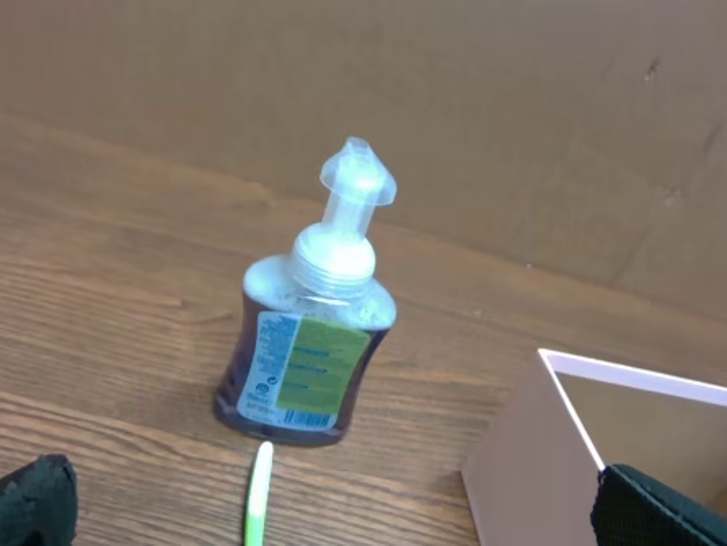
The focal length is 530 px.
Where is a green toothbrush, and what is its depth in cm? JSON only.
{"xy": [263, 463], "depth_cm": 28.3}
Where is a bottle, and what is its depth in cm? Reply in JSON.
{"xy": [317, 302], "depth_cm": 25.6}
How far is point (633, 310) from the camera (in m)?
0.615
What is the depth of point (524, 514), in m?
0.253
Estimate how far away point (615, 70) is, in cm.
52.0
